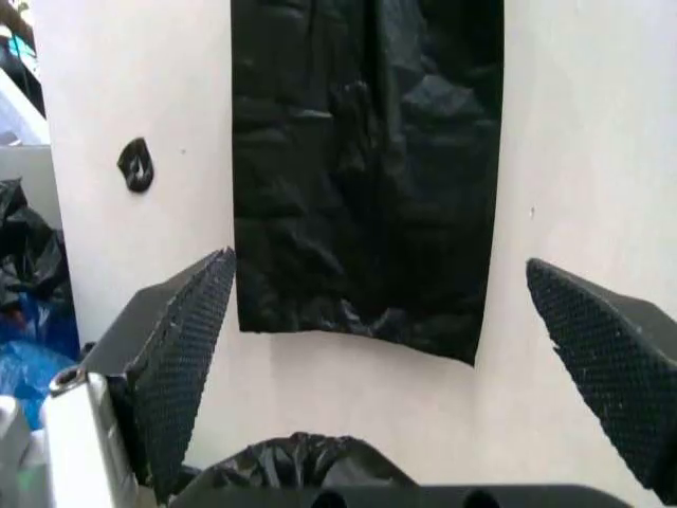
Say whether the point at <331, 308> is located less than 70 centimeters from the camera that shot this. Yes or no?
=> Yes.
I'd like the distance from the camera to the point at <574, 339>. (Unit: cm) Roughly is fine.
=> Roughly 10 centimeters.
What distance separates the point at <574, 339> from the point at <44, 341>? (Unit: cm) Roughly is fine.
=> Roughly 82 centimeters.
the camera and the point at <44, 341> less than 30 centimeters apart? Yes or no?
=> No.
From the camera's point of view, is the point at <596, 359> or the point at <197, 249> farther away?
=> The point at <197, 249>.
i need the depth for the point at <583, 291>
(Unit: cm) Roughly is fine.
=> Roughly 9 centimeters.
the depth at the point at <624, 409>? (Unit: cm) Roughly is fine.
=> Roughly 8 centimeters.
